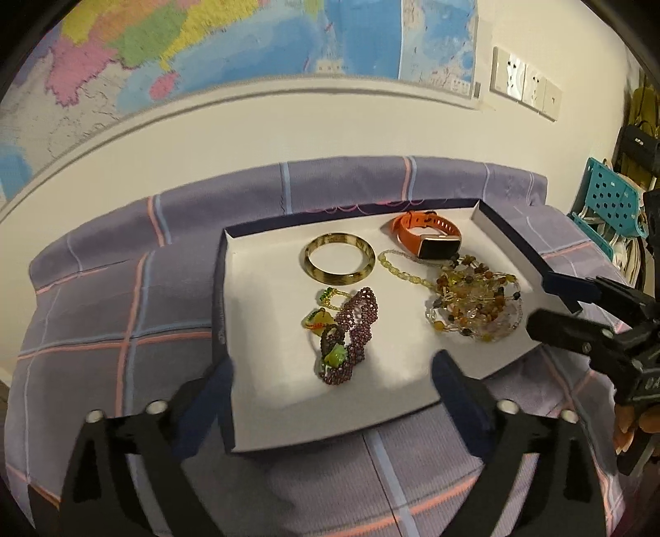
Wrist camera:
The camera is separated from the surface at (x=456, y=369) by 0.091 meters.
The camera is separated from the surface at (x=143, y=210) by 0.241 meters.
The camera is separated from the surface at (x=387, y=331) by 0.177 meters.
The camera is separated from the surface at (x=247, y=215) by 0.292 meters.
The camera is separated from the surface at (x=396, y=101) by 0.259 meters.
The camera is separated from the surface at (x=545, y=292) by 0.193 meters.
